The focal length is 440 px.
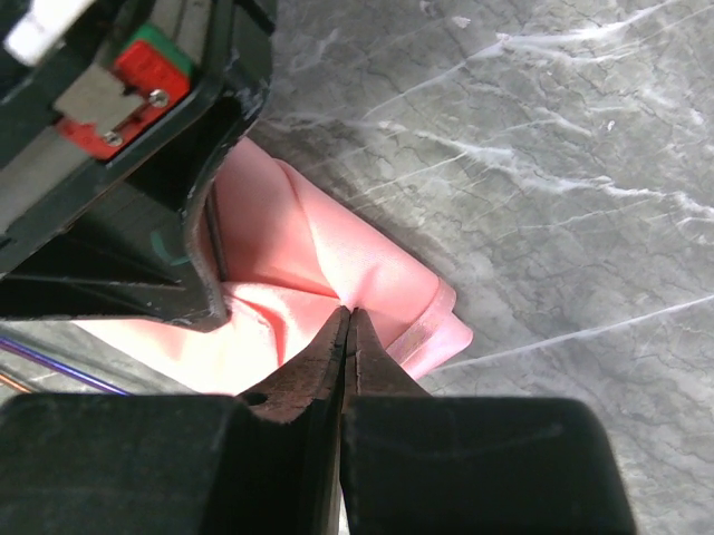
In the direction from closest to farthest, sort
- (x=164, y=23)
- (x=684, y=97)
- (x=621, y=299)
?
(x=164, y=23) < (x=684, y=97) < (x=621, y=299)

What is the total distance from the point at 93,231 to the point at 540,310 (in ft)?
0.483

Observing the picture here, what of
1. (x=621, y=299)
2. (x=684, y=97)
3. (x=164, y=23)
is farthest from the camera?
(x=621, y=299)

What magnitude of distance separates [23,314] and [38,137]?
80 millimetres

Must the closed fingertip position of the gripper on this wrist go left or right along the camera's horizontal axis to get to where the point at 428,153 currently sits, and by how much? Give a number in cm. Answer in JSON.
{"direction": "right", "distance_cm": 2.6}

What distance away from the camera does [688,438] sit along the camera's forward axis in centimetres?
17.8

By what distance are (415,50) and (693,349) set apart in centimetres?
14.7

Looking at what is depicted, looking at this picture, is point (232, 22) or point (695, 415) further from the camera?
point (695, 415)

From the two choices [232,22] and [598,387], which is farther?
[598,387]

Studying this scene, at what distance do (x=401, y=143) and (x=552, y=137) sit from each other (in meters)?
0.048

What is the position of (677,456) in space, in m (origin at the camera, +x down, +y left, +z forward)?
(0.080, -0.131, 0.182)

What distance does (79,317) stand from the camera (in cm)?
12.9

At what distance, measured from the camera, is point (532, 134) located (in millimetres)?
139

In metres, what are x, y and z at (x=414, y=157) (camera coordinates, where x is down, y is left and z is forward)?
(-0.036, -0.016, 0.147)

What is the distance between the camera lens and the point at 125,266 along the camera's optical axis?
0.404 feet

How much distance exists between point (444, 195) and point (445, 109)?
1.11 inches

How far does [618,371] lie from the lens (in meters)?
0.170

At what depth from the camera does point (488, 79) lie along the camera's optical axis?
0.134 m

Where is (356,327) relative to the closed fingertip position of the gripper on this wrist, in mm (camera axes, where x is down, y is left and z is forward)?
(-1, -3, -27)

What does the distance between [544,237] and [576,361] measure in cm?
5.4

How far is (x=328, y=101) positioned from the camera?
0.473 ft

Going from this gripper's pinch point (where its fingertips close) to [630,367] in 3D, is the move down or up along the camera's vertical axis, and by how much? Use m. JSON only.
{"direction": "down", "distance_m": 0.021}

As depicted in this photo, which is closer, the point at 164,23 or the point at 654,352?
the point at 164,23

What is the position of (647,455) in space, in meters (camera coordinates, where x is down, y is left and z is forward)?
(0.081, -0.120, 0.184)

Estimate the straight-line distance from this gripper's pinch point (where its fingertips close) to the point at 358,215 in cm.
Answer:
3.8

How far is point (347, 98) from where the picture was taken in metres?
0.143

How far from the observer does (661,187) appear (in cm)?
14.0
